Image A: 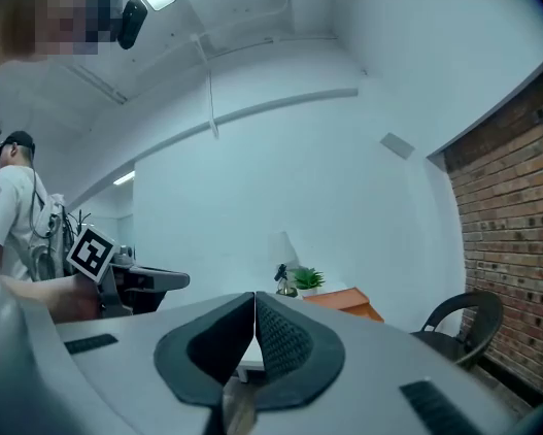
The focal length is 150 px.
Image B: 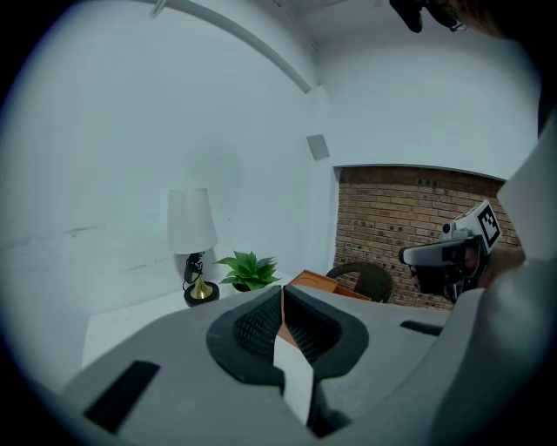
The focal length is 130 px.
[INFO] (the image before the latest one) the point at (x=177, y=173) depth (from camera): 117 cm.
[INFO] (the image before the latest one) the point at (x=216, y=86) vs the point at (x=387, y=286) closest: The point at (x=387, y=286).
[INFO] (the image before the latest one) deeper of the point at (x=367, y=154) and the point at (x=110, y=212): The point at (x=110, y=212).
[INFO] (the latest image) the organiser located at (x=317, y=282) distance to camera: 43 cm.
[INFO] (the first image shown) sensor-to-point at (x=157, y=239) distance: 114 cm.
